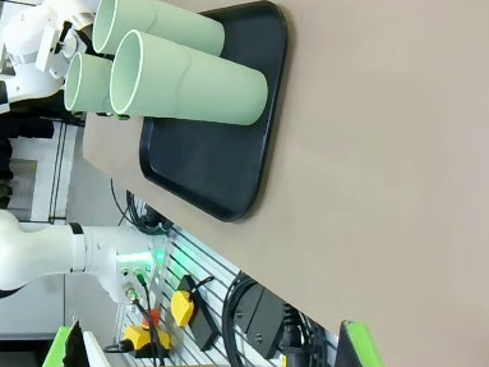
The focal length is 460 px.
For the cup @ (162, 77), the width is 7.3cm.
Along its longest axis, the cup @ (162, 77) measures 17.2cm.
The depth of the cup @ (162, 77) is 43.2cm.
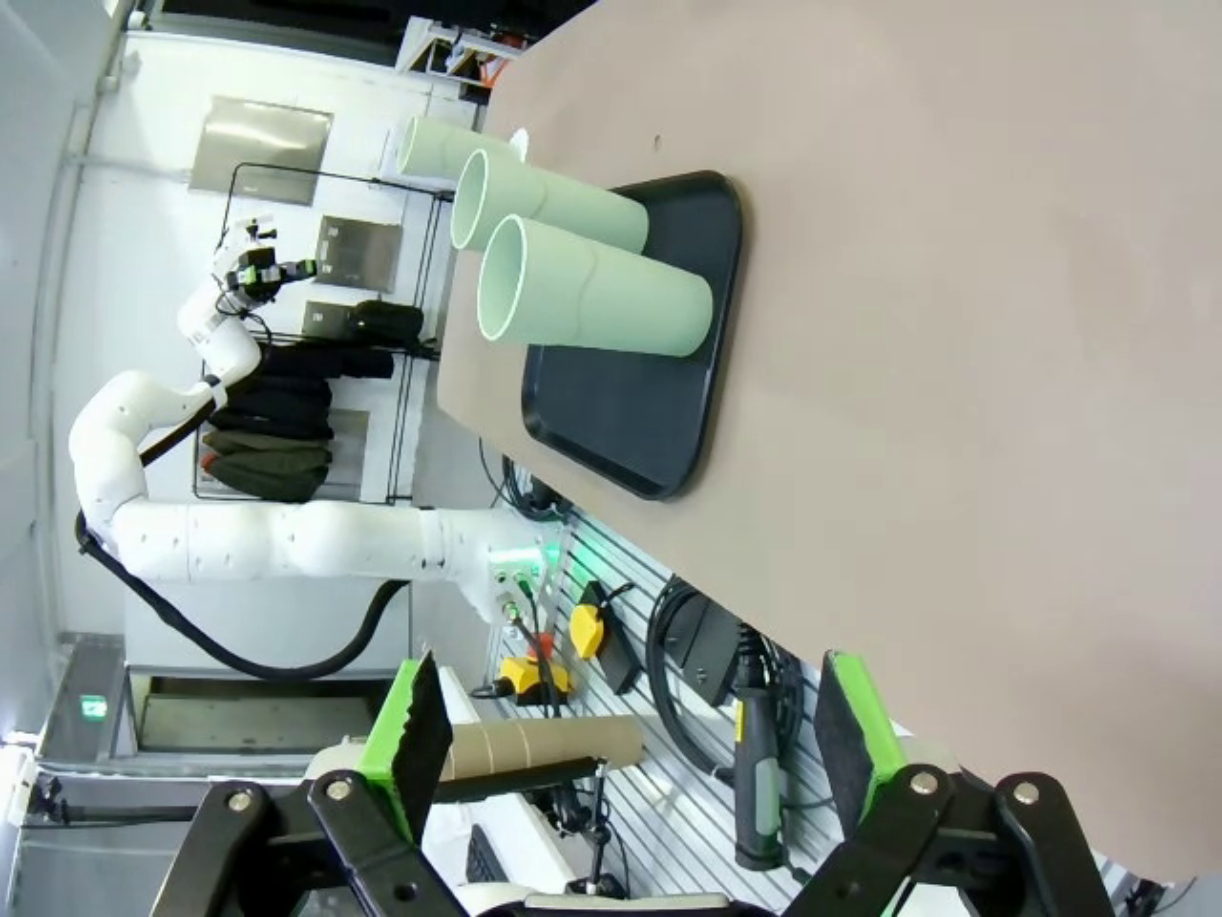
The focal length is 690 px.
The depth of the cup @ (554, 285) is 43.0cm.
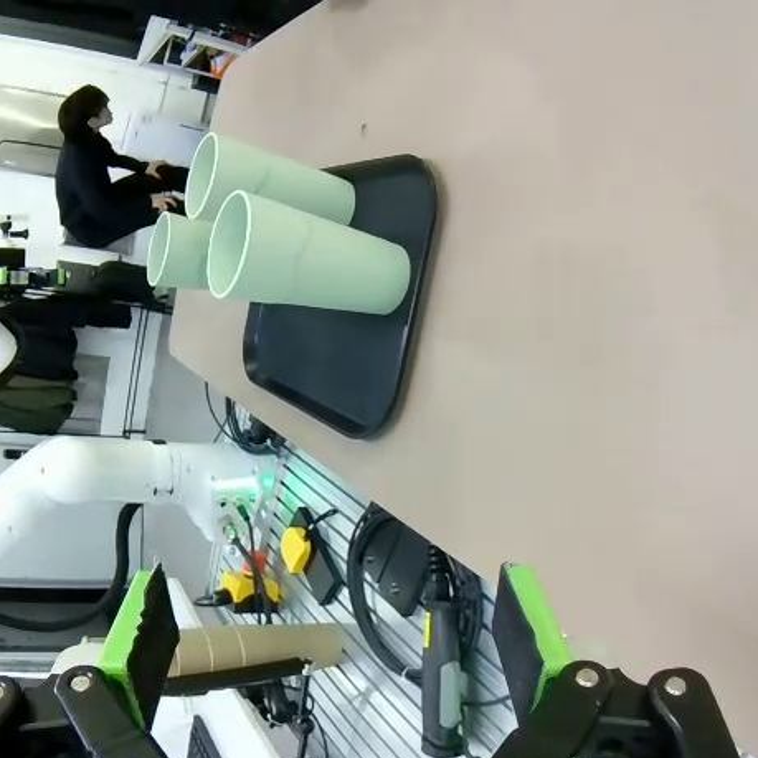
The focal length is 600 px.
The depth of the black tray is 60.8cm.
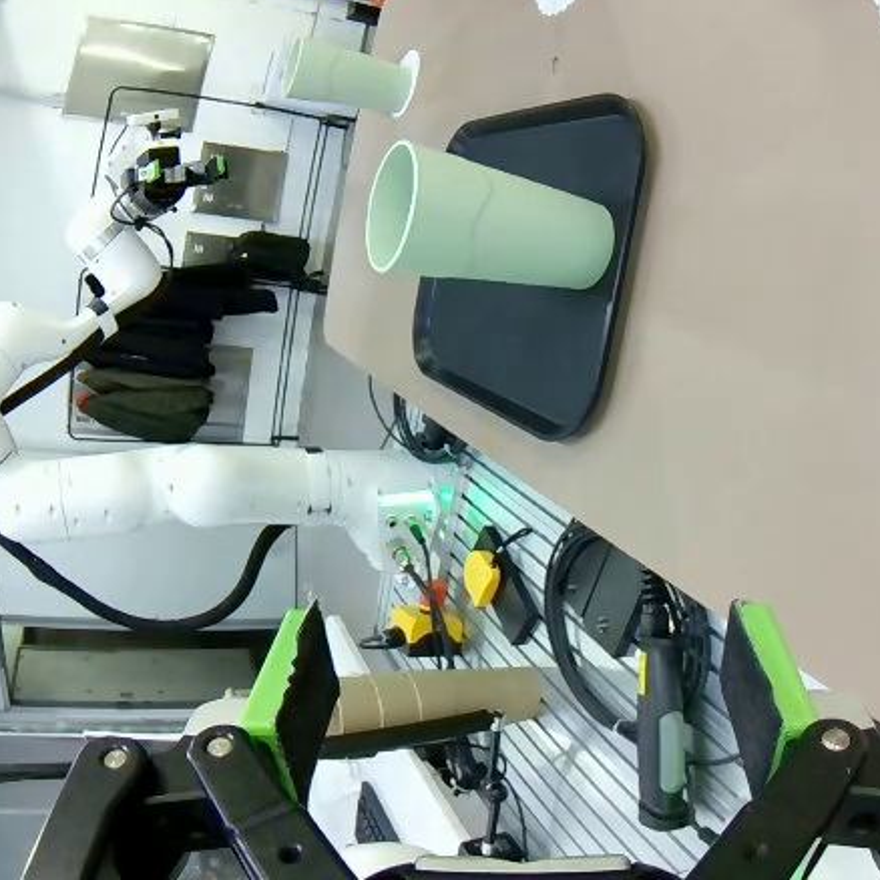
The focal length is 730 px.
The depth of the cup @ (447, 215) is 43.1cm.
